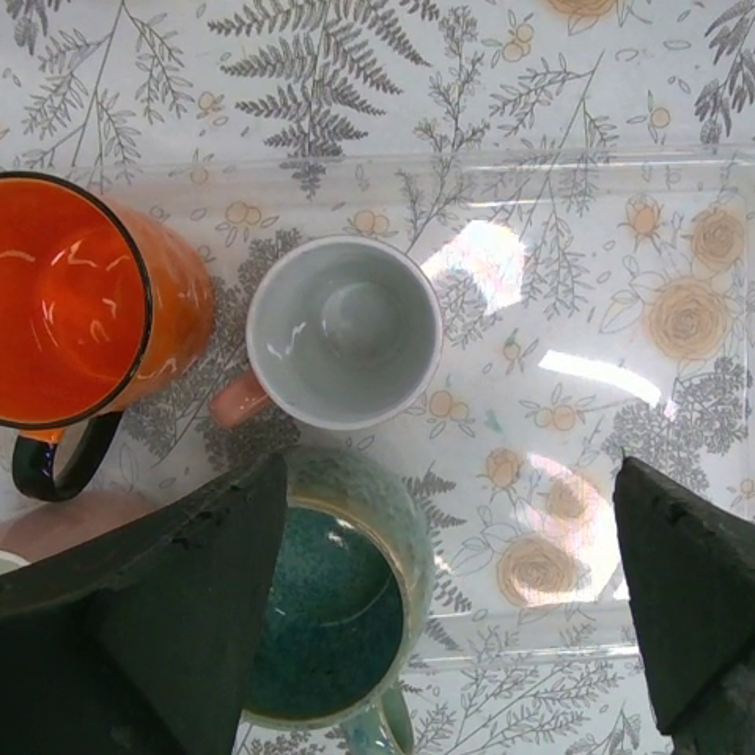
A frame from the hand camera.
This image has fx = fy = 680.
If the white cup at (x=345, y=331) were picked up and set down at the orange cup at (x=40, y=301), it would have traveled across the image to the left.
If the robot picked up the orange cup at (x=40, y=301), it would carry it to the teal cup at (x=338, y=604) by moving it to the right in the frame.
In this shot, the vertical image direction of the orange cup at (x=40, y=301) with respect to the teal cup at (x=338, y=604) is up.
The way the white cup at (x=345, y=331) must go, vertically in the frame, to land at the teal cup at (x=338, y=604) is down.
